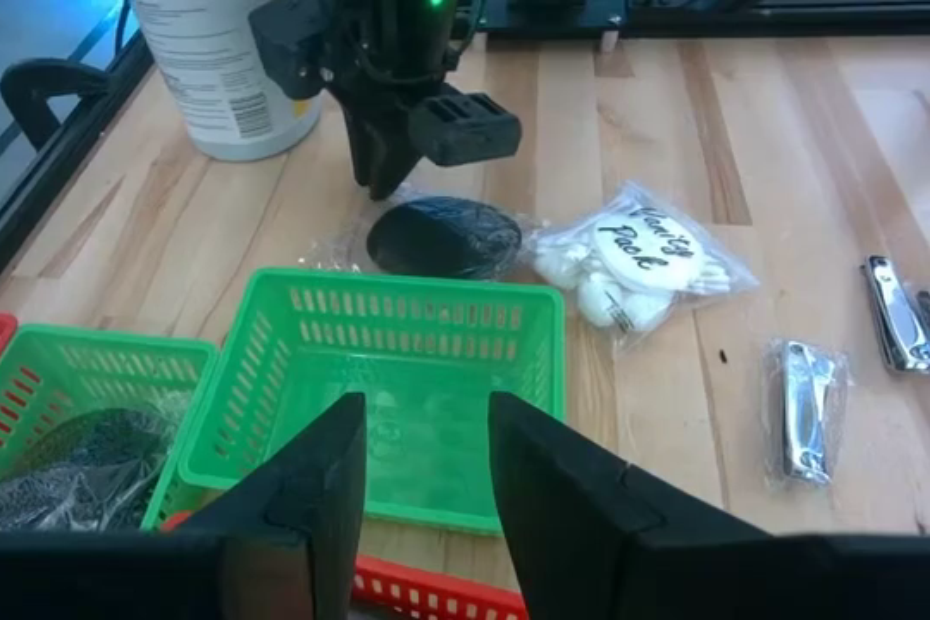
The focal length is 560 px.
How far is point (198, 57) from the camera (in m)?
0.362
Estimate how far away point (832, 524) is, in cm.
23.9
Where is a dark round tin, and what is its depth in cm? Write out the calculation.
Location: (443, 236)
Endpoints: (367, 237), (522, 237)
Size in pixels = 522 - 367 = 155 px
Physical size ~ 9.7 cm
Depth = focal length * physical size / size in pixels = 560 * 9.7 / 155 = 35.0 cm
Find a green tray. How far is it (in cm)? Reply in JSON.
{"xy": [398, 414], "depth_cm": 29.1}
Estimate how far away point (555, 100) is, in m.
0.430
